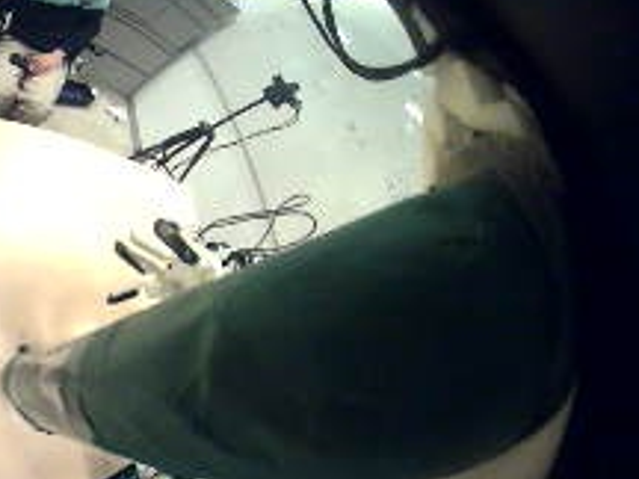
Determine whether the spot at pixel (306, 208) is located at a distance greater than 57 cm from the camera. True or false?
True
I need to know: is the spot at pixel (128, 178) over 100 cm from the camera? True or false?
False
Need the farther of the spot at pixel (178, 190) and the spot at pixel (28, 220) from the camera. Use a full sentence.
Given the spot at pixel (178, 190) and the spot at pixel (28, 220), the farther one from the lens is the spot at pixel (178, 190).
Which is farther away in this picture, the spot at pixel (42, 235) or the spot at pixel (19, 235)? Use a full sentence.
Looking at the spot at pixel (42, 235) and the spot at pixel (19, 235), the one further back is the spot at pixel (42, 235).
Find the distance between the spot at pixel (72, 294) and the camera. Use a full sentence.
The distance between the lens and the spot at pixel (72, 294) is 20.1 cm.
